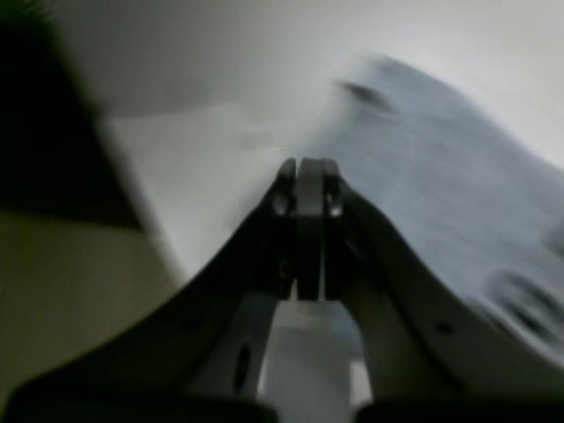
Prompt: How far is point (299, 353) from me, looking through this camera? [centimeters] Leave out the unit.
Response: 25.6

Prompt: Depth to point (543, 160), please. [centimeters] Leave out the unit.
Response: 20.7

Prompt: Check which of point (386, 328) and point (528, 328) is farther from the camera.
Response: point (528, 328)

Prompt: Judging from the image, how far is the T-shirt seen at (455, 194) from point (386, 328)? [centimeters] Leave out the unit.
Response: 19.6

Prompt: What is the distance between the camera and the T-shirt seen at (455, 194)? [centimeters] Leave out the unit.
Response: 22.7

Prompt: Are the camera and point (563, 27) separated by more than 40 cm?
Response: nope

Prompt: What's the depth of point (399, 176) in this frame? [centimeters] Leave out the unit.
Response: 24.6

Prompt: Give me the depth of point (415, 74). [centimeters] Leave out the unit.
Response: 25.2

